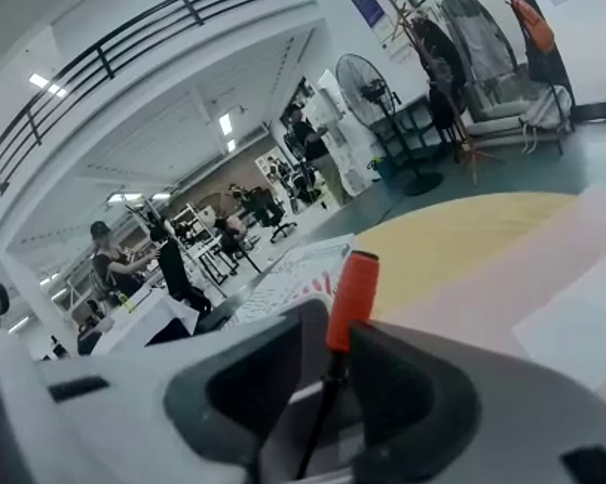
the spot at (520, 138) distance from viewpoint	1234 mm.
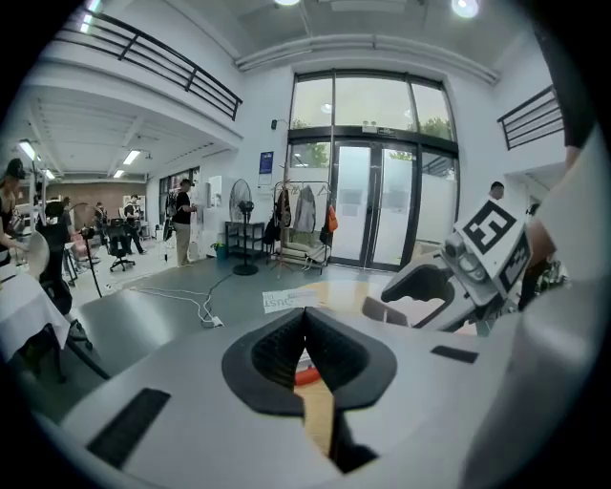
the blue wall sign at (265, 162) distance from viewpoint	2563 mm.
